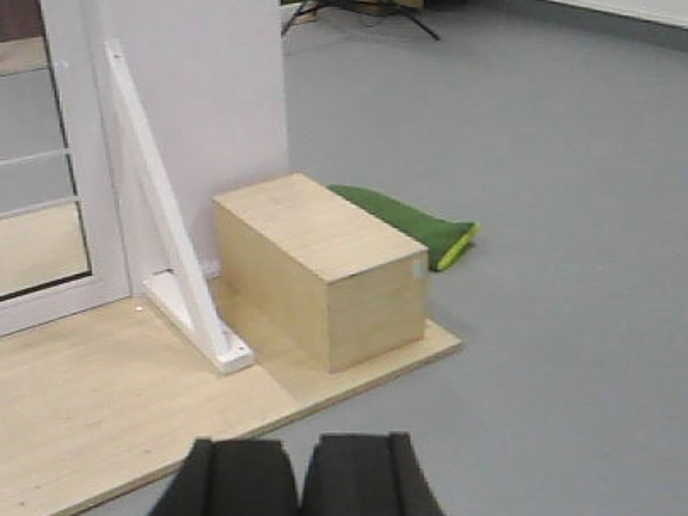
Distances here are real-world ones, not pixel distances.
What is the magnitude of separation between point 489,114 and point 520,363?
60.77 inches

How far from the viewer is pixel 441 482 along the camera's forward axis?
1.380 m

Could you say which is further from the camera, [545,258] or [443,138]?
[443,138]

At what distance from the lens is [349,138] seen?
288.3 cm

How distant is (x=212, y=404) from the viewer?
1546mm

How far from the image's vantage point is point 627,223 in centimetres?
222.1

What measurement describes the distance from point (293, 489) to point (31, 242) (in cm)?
174.9

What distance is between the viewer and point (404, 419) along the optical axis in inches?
60.10

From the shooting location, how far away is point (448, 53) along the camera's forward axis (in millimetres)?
3794

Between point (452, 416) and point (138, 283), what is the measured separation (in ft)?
2.599

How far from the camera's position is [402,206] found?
222.2 centimetres

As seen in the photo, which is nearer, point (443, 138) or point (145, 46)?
point (145, 46)

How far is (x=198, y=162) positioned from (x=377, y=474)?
1801mm

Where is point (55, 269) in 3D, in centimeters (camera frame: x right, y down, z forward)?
(-62.2, 2.6, 180.4)

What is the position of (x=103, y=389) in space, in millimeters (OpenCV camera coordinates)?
(-458, 250, 1589)

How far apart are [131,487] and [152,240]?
677 millimetres

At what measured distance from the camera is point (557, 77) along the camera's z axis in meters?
3.396

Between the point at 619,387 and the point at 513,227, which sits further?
the point at 513,227

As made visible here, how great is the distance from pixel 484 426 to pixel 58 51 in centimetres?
106.3

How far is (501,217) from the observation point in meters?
2.290

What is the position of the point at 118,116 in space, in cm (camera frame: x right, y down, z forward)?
(-45.7, -28.7, 171.1)
